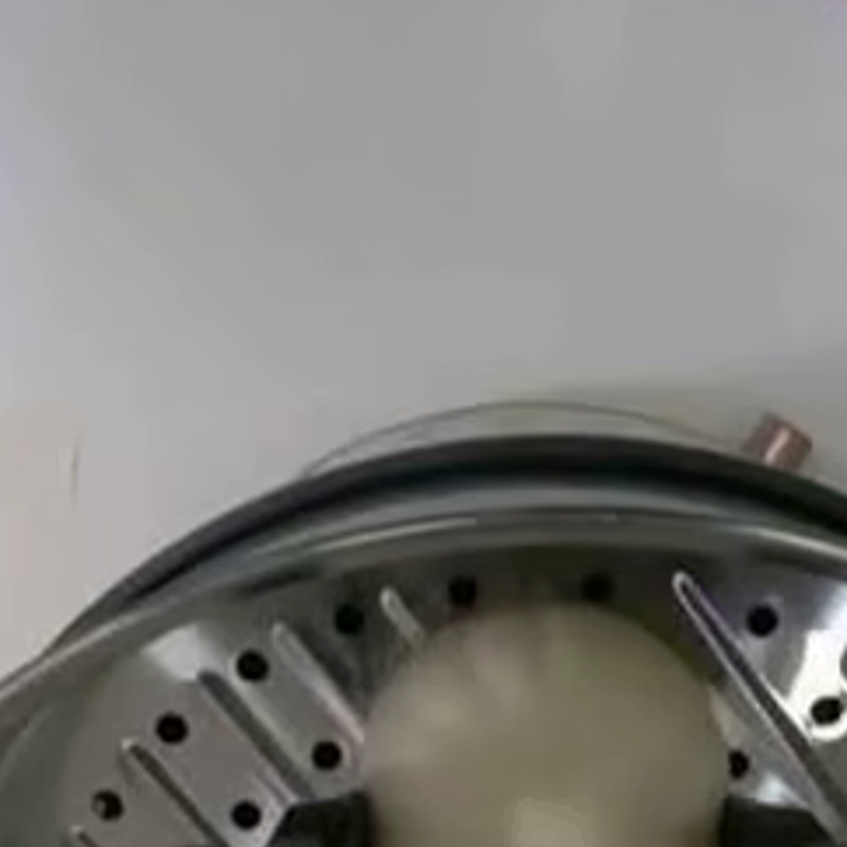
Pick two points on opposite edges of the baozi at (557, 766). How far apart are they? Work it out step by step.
Physical size ~ 7.4 cm
Endpoints: (362, 766), (726, 766)
Size in the image = 726 - 362 = 364 px
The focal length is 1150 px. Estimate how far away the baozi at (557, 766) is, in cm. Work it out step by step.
Depth = focal length * physical size / size in the image = 1150 * 7.4 / 364 = 23.4 cm
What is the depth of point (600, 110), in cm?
35.7
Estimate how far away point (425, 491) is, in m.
0.182
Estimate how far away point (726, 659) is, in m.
0.243
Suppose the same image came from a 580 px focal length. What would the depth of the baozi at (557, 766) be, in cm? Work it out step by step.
Depth = focal length * physical size / size in the image = 580 * 7.4 / 364 = 11.8 cm
